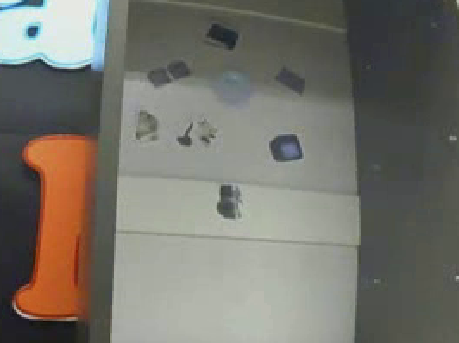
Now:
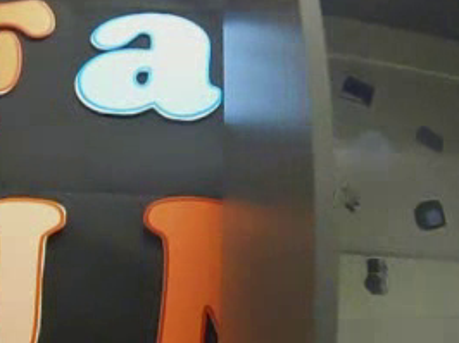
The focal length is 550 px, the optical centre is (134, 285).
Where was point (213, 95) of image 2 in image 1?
[92, 46]
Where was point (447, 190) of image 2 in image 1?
[305, 126]
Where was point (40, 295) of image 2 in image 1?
out of view
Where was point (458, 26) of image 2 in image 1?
out of view
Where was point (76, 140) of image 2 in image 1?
out of view
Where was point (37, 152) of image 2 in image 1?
out of view
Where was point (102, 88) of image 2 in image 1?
out of view
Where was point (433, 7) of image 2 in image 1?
out of view
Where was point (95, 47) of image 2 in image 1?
out of view
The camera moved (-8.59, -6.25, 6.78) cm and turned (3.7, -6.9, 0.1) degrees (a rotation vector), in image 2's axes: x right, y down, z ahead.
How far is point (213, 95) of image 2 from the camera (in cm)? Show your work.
Match in image 1: (92, 46)
Lens distortion: too large to triangulate
Depth by eye ~ 82.8 cm
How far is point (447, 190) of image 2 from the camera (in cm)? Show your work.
Match in image 1: (305, 126)
Lens distortion: too large to triangulate
Depth by eye ~ 63.6 cm
